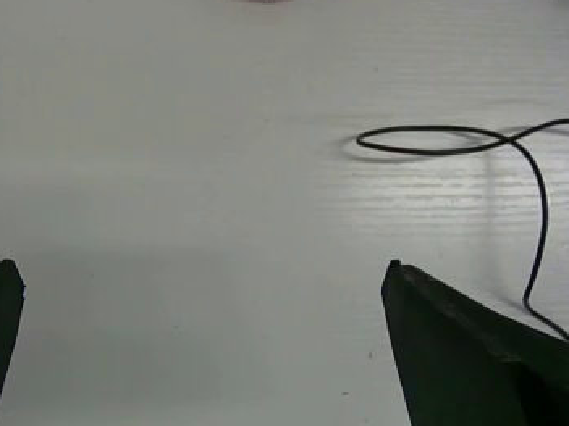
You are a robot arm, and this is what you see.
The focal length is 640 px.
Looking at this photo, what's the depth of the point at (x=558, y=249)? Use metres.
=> 0.336
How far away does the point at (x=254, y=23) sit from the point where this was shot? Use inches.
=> 12.9
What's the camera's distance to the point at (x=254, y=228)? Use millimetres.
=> 327
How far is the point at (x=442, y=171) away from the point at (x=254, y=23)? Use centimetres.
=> 12.3
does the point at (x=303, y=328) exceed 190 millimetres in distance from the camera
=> Yes.
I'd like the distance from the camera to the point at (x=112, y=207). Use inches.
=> 12.7
